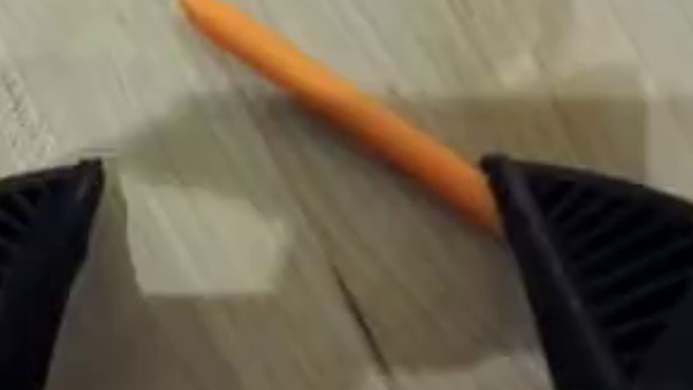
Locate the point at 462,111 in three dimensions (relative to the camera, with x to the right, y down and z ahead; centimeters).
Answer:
(2.9, -2.1, 21.9)

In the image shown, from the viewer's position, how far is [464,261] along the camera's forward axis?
0.223 m

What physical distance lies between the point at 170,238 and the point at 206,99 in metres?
0.036

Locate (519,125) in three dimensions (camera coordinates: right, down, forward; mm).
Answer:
(43, -18, 220)

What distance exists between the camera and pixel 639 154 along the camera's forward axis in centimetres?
22.2

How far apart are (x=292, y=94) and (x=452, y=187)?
45 mm

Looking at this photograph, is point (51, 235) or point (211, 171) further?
point (211, 171)

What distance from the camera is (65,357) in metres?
0.220

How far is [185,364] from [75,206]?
0.177ft

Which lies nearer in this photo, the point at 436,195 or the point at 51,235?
the point at 51,235

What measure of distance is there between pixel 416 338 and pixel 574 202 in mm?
63

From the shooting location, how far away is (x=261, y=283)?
22.0cm

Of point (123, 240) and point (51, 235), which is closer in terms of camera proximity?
point (51, 235)

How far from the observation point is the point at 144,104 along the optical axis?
0.215 metres

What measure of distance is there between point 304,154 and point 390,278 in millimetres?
38

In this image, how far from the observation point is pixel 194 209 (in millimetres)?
218

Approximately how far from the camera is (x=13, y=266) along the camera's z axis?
0.173 metres

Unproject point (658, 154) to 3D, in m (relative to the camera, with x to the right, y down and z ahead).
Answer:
(0.077, -0.011, 0.223)

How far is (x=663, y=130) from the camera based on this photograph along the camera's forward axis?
0.222 meters

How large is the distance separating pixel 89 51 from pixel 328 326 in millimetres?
91

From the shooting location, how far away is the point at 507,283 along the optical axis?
0.734 feet
